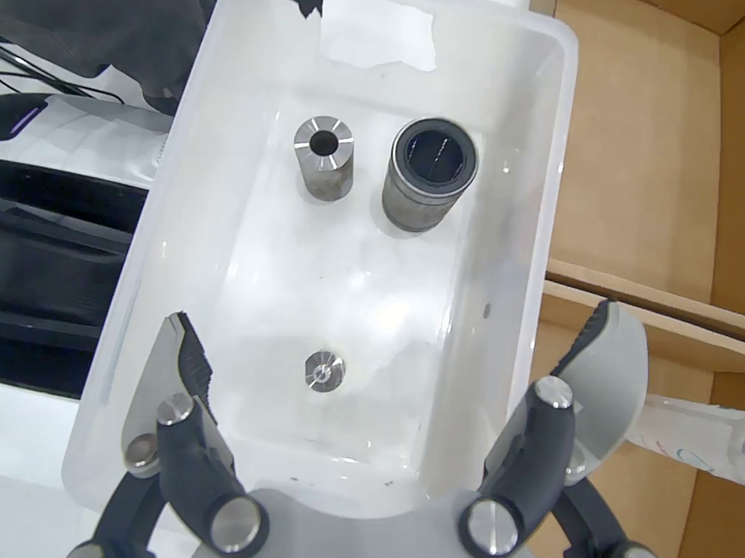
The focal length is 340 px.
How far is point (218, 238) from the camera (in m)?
0.25
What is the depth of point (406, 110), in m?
0.27
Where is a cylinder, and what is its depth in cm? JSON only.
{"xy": [434, 156], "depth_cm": 21.8}
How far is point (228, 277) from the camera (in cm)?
25.2
